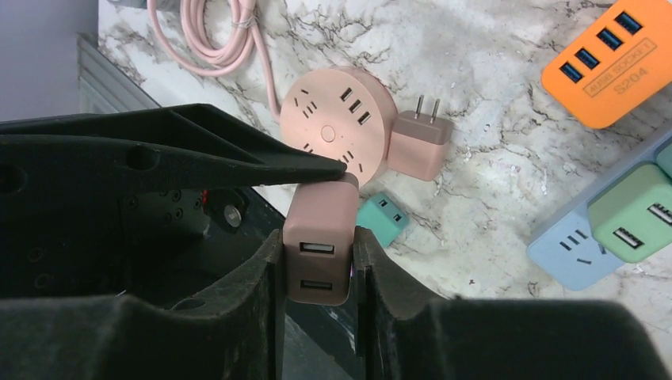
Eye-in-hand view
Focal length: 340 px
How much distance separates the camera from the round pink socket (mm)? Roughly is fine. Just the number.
291

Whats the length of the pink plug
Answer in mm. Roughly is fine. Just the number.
48

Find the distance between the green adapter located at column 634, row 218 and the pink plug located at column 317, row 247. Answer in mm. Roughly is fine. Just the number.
155

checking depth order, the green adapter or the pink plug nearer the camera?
pink plug

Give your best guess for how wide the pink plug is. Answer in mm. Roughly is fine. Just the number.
25

